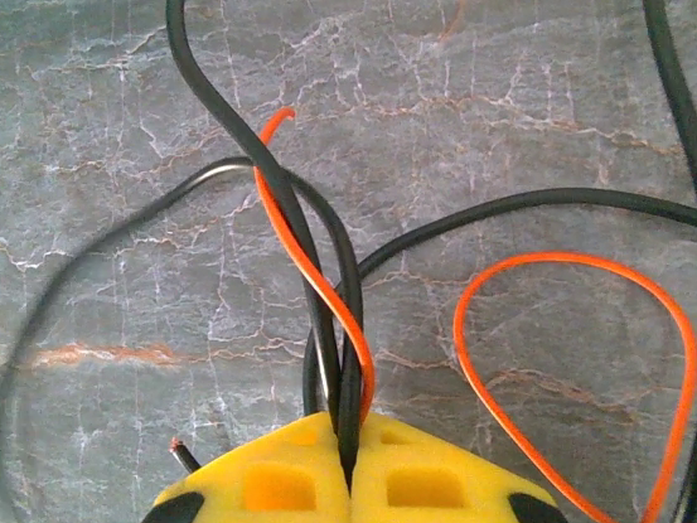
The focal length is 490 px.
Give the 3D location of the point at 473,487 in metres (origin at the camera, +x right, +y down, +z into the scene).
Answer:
(0.017, 0.030, 0.066)

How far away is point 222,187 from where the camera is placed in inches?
5.16

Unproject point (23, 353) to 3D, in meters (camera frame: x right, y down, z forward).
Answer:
(-0.102, 0.029, 0.154)

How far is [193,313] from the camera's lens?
134 millimetres

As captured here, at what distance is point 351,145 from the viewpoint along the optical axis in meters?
0.12

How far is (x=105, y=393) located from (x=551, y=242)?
12.8 cm

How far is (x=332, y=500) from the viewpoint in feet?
0.20

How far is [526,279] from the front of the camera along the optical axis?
10.6 centimetres

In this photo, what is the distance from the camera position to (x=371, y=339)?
118 mm

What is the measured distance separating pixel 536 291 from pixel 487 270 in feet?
0.04

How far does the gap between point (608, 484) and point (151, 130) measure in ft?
0.47

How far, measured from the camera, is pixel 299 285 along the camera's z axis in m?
0.12

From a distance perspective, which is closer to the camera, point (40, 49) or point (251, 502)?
point (251, 502)

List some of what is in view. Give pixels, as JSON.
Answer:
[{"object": "black cable", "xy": [301, 228]}, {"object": "orange-red cable", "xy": [324, 290]}]

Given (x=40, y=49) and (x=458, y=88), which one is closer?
(x=458, y=88)

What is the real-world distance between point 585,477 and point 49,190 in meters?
0.16

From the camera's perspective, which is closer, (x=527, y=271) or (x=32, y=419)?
(x=527, y=271)

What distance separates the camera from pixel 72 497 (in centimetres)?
14.7
